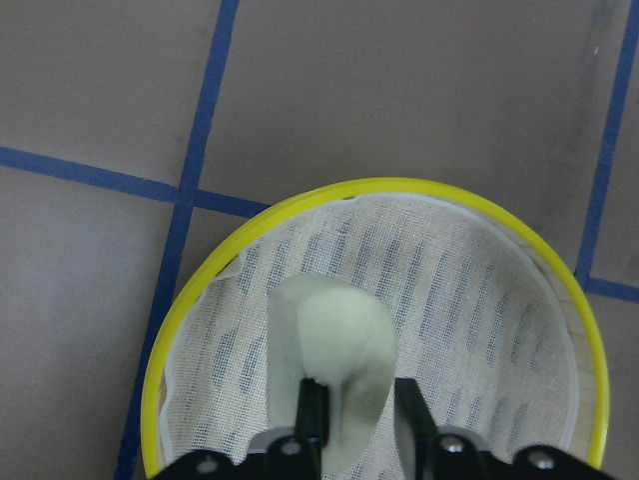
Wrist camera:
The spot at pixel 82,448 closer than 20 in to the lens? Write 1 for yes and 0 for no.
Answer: 1
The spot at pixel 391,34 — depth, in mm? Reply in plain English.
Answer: In camera coordinates, the spot at pixel 391,34 has a depth of 270 mm.
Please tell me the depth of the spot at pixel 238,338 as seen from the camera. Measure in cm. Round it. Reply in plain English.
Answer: The spot at pixel 238,338 has a depth from the camera of 24 cm.
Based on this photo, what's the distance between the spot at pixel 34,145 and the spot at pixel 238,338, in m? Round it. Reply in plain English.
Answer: Taking depth into account, the spot at pixel 34,145 and the spot at pixel 238,338 are 0.15 m apart.
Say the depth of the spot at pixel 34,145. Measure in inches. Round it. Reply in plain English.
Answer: In camera coordinates, the spot at pixel 34,145 has a depth of 10 in.
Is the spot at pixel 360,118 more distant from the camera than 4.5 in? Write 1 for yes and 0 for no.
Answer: 1
